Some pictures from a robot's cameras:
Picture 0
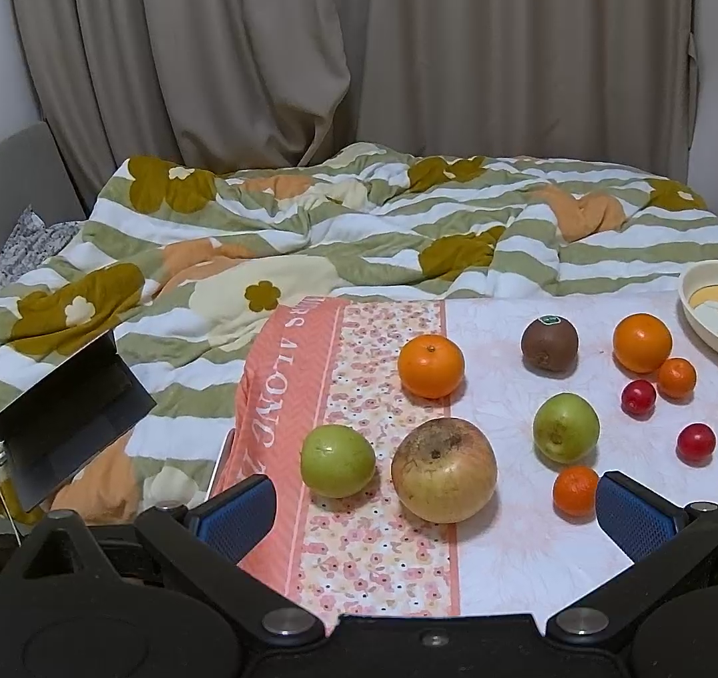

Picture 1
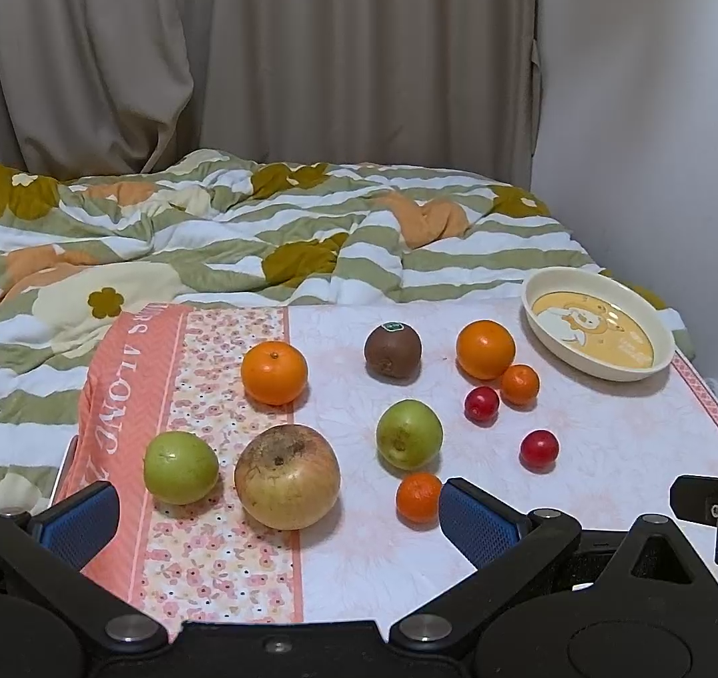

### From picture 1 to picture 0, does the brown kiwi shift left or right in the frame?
right

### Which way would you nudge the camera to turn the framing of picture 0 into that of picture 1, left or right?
right

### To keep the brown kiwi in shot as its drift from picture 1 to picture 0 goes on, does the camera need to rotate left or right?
right

